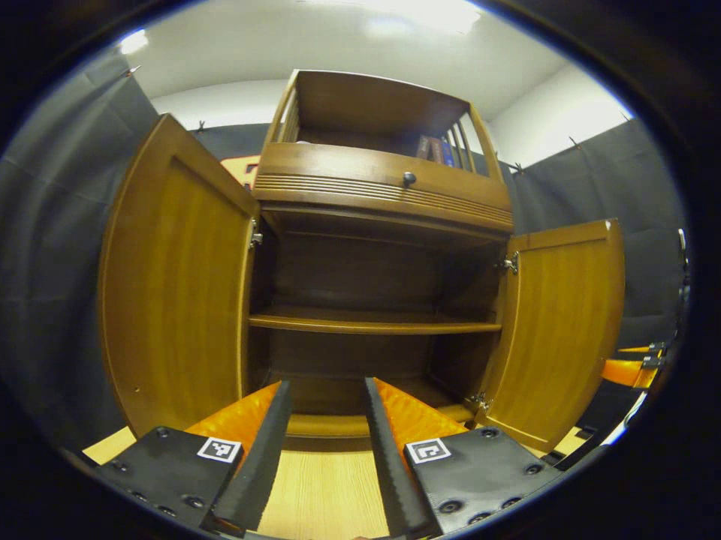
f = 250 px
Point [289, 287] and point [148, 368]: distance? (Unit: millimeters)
Roughly 645 millimeters
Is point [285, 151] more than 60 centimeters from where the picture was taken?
No
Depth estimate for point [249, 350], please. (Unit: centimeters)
Roughly 38.2 centimeters
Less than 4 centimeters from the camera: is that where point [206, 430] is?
No
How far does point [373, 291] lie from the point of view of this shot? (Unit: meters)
Roughly 0.799 meters
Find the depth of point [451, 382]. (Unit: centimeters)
Roughly 63.2 centimeters
